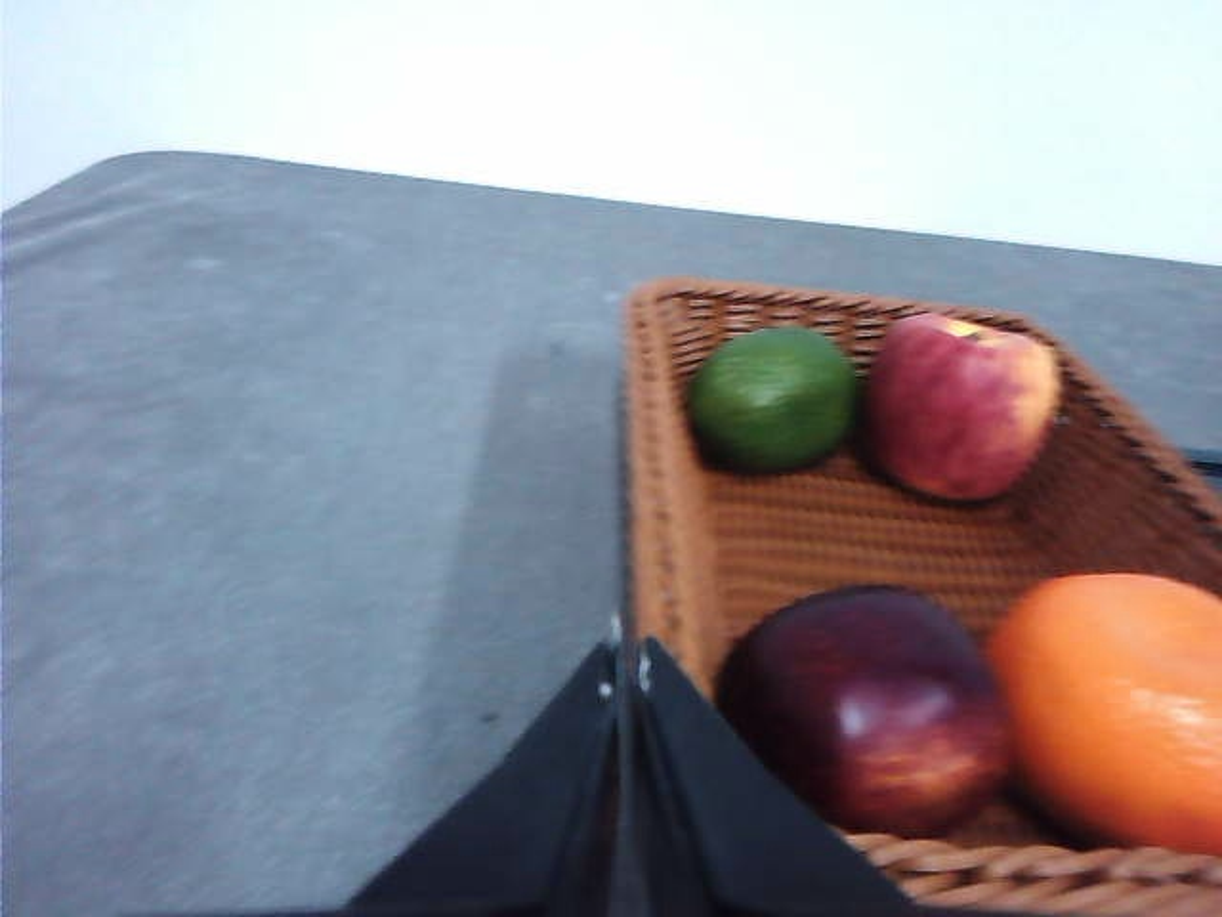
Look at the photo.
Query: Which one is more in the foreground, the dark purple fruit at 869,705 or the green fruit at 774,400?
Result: The dark purple fruit, by the look of it.
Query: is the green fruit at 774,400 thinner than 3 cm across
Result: No.
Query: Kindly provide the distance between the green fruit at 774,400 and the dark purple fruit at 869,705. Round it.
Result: Looks like 6 in.
